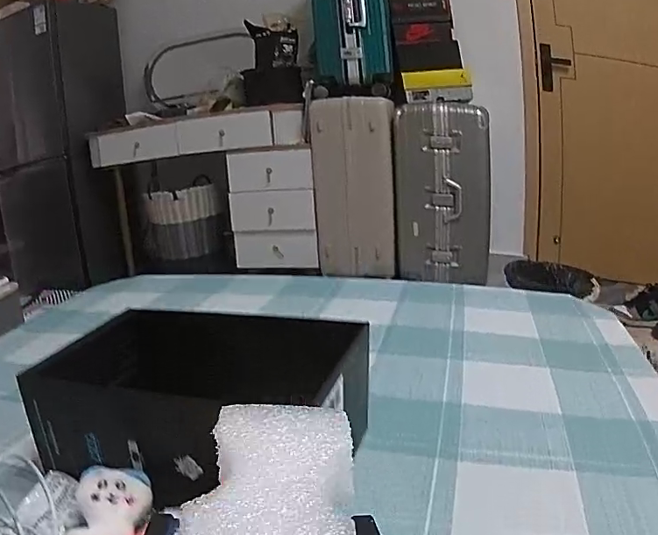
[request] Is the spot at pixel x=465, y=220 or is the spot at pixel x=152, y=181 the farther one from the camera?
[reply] The spot at pixel x=152, y=181
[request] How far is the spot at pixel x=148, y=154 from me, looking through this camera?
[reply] 2.16 m
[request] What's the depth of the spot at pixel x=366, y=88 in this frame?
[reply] 1.97 m
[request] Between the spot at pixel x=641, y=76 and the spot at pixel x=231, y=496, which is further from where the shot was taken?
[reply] The spot at pixel x=641, y=76
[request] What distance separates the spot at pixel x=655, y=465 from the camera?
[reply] 0.29 m
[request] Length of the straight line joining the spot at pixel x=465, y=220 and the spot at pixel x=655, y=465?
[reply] 1.69 m
